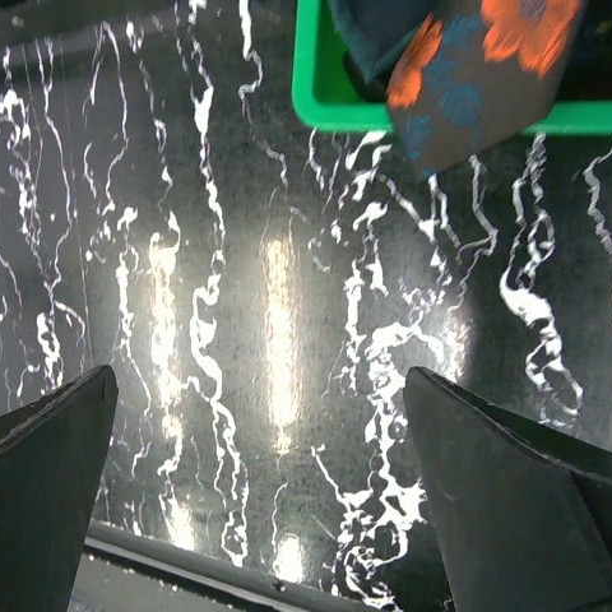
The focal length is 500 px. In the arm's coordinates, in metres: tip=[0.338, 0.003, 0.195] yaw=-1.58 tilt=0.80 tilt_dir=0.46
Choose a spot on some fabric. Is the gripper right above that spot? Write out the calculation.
Fabric: pixel (477, 77)
Spot straight below the gripper: (386, 294)
Offset right in the image ≈ 0.050 m
Offset up in the image ≈ 0.102 m
Image right, in the arm's axes = (cos(yaw), sin(yaw)) = (cos(-1.58), sin(-1.58)) = (-0.009, -1.000)
Image up, in the arm's axes = (-sin(yaw), cos(yaw)) = (1.000, -0.009)
Move = offset right × image right + offset up × image up = 0.050 × (-0.009, -1.000) + 0.102 × (1.000, -0.009) = (0.102, -0.051) m
Target = tip + move = (0.338, 0.003) + (0.102, -0.051) = (0.440, -0.048) m
Distance to move = √(0.102² + (-0.051)²) = 0.114 m
Lined up (within 0.02 m)? 0.114 ≥ 0.02, so no
